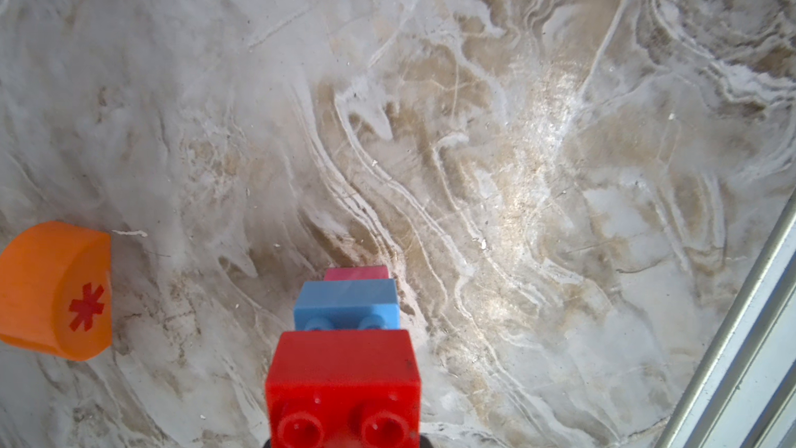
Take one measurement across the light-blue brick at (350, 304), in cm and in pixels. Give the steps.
Physical size ≈ 3.0 cm
Opposite edges: (295, 305), (398, 304)
Apparent size = √((398 − 295)² + (305 − 304)²) = 103 px
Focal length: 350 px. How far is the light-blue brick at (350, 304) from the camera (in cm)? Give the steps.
Distance from the camera = focal length × physical size / apparent size = 350 × 3.0 / 103 = 10.2 cm
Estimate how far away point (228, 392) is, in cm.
20.8
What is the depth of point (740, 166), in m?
0.16
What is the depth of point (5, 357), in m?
0.21
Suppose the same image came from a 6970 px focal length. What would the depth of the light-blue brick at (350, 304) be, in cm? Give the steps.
Distance from the camera = focal length × physical size / apparent size = 6970 × 3.0 / 103 = 203.0 cm
